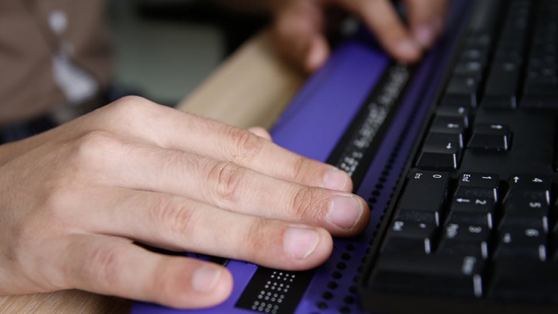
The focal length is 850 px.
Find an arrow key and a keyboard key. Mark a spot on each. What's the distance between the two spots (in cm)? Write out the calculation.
Arrow key: at (439, 154), depth ≈ 31.2 cm
Keyboard key: at (429, 275), depth ≈ 26.0 cm
Difference in the image plane ≈ 3.9 cm
Depth difference = 31.2 - 26.0 = 5.2 cm
Distance = sqrt(difference in the image plane^2 + depth difference^2) = sqrt(3.9^2 + 5.2^2) = 6.5 cm
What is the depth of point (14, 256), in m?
0.29
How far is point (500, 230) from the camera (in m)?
0.27
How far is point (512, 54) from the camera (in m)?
0.39
